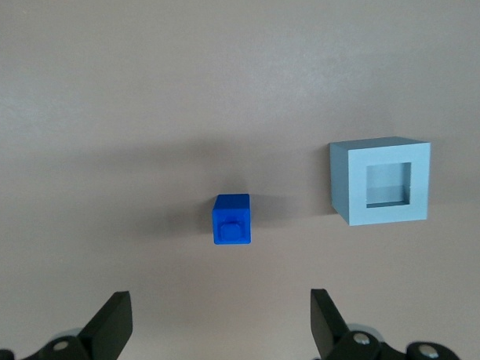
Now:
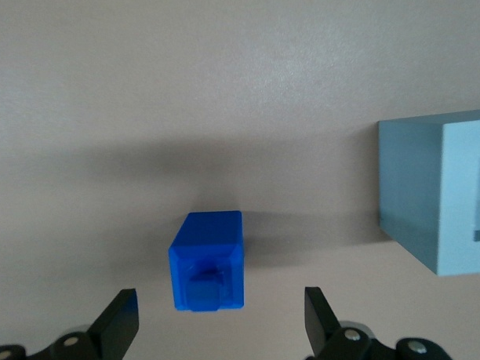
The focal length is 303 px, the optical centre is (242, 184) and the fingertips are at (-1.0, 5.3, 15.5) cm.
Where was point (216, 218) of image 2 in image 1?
[235, 197]
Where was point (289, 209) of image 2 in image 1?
[277, 193]
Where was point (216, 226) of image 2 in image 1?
[235, 201]
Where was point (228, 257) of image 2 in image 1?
[243, 215]
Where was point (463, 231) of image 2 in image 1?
[360, 203]
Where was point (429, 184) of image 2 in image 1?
[345, 179]
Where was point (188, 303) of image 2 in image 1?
[222, 238]
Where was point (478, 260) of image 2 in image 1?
[368, 217]
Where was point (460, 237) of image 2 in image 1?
[359, 206]
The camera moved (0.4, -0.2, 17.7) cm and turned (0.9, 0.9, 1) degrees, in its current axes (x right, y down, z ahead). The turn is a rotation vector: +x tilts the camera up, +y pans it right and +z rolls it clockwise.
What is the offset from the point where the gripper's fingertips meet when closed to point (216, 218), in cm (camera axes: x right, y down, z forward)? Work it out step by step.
Same point in image 1: (235, 197)
Lens distortion: small
Corrected for the turn = (235, 197) rotated by (-0.9, -0.9, -1) degrees = (230, 202)
Parallax in y = 202 - 218 = -16 px
Pixels from centre = 202 - 184 = 18 px
Depth = (focal length * move down - pixels from centre * move ahead) / parallax = (303 * (-0.2) - 18 * 17.7) / (-16) = (-60.6 - 318.6) / (-16) = -379.2 / (-16) = 23.7 cm
Right of the camera = (x - centre x) * depth / focal length = (216 - 242) * 23.7 / 303 = -2.0 cm
Down from the camera = (y - centre y) * depth / focal length = (218 - 184) * 23.7 / 303 = 2.7 cm
From the fingertips = (right, down, depth) - fingertips = (-2.0, 2.7, 23.7) - (-1.0, 5.3, 15.5) = (-1.0, -2.6, 8.2) cm
Between the fingers? no
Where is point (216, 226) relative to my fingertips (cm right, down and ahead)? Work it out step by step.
Same point in image 1: (235, 201)
Lens distortion: small
Corrected for the turn = (235, 201) rotated by (-0.9, -0.9, -1) degrees = (231, 206)
Parallax in y = 206 - 226 = -20 px
Pixels from centre = 206 - 184 = 22 px
Depth = (focal length * move down - pixels from centre * move ahead) / parallax = (303 * (-0.2) - 22 * 17.7) / (-20) = (-60.6 - 389.4) / (-20) = -450 / (-20) = 22.5 cm
Right of the camera = (x - centre x) * depth / focal length = (216 - 242) * 22.5 / 303 = -1.9 cm
Down from the camera = (y - centre y) * depth / focal length = (226 - 184) * 22.5 / 303 = 3.1 cm
From the fingertips = (right, down, depth) - fingertips = (-1.9, 3.1, 22.5) - (-1.0, 5.3, 15.5) = (-0.9, -2.2, 7.0) cm
Between the fingers? no
